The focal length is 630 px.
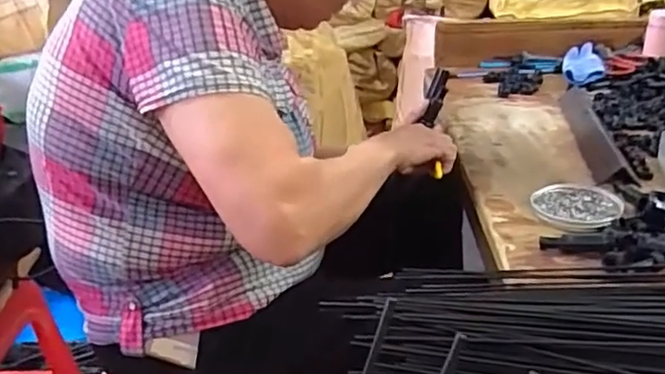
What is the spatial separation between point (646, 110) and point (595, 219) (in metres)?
0.339

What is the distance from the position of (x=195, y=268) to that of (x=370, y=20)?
1.649m

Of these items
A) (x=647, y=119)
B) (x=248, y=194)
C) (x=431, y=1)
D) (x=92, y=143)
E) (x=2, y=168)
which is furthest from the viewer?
(x=431, y=1)

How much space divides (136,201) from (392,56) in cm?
167.3

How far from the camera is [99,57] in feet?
2.180

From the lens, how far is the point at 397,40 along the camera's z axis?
7.378 feet

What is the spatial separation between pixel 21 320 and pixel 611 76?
1.095 metres

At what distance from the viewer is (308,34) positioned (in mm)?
1976

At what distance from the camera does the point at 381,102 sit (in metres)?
2.328

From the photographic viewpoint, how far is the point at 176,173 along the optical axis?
2.299ft

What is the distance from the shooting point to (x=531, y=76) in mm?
1081

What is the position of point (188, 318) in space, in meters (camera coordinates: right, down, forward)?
(-0.165, 0.150, 0.721)

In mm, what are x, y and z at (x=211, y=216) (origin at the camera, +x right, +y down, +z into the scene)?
(-141, 34, 735)

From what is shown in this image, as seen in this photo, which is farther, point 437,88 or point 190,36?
point 437,88

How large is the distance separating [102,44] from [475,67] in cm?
70.9

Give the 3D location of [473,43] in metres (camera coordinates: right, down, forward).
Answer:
(0.256, -0.260, 1.142)

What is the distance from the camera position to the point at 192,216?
73.1 centimetres

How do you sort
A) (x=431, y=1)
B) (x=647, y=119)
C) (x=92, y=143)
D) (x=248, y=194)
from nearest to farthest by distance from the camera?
(x=248, y=194), (x=92, y=143), (x=647, y=119), (x=431, y=1)

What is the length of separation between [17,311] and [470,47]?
3.085 feet

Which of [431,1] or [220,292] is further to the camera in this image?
[431,1]

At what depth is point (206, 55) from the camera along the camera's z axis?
0.602m

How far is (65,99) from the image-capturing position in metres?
0.696

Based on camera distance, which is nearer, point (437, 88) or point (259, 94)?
point (259, 94)
